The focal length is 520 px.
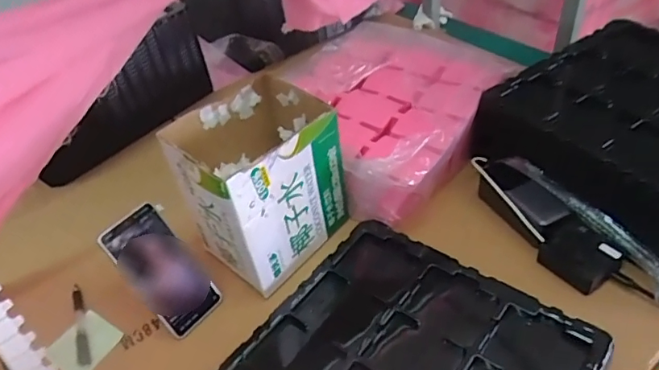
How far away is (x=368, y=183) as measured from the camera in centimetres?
69.4

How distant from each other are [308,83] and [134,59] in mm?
340

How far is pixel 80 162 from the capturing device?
3.703ft

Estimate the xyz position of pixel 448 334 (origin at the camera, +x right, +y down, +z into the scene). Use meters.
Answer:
(0.137, 0.172, 0.596)

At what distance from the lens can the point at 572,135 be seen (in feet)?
2.291

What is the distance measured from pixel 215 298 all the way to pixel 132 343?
115 millimetres

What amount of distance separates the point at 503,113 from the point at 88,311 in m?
0.642

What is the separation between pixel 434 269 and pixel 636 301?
0.238 metres

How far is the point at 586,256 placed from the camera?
2.122 feet

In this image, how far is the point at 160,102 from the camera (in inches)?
41.07

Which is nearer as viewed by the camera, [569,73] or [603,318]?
[603,318]

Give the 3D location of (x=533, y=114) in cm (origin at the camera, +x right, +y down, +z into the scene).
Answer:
(28.8, -9.9, 72.9)

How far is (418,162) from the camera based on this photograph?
0.684m

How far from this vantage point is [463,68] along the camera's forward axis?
2.871 feet

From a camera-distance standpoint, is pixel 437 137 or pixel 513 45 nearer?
pixel 437 137

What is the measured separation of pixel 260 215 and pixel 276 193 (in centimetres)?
3.4

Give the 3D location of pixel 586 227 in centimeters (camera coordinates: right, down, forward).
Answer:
(33.5, 5.5, 67.5)

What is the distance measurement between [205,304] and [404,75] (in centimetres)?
51.0

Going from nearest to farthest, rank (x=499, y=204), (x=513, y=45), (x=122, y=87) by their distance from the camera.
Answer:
(x=499, y=204) < (x=122, y=87) < (x=513, y=45)

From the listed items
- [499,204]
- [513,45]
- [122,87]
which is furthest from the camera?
[513,45]

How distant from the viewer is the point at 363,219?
771mm

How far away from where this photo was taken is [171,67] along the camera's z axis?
3.317 ft

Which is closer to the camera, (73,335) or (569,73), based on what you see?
(73,335)
